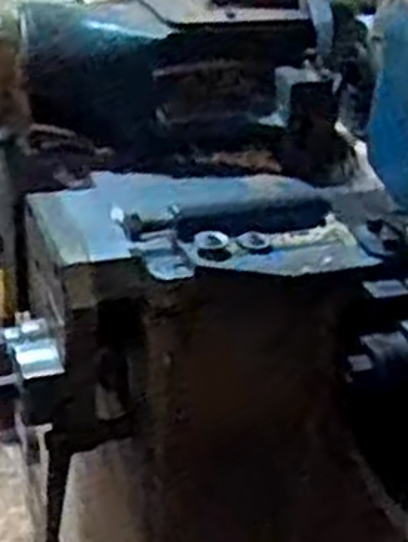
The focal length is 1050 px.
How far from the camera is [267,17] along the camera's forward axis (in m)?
0.960

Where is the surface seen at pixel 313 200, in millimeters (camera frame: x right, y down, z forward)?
(94, -60, 893)

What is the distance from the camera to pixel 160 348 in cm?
85.9

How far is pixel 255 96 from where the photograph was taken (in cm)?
98.6

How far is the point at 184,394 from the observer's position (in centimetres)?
88.6

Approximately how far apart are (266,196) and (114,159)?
0.598 feet

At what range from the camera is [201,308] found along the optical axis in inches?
32.94

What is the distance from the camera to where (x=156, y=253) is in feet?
2.767

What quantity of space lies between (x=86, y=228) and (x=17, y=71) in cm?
19.4

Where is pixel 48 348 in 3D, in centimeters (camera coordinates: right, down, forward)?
(-13.1, 6.5, 88.9)

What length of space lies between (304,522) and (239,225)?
0.978ft

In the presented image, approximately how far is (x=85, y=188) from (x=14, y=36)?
152mm

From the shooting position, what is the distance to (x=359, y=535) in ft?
3.191

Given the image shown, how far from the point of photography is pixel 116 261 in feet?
2.723

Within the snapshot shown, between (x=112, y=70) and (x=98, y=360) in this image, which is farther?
(x=112, y=70)

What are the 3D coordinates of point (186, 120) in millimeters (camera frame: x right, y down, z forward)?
(-17, -143, 995)

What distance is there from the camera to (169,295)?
2.718 ft

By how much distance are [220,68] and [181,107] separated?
2.05 inches

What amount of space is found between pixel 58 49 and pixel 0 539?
970 millimetres
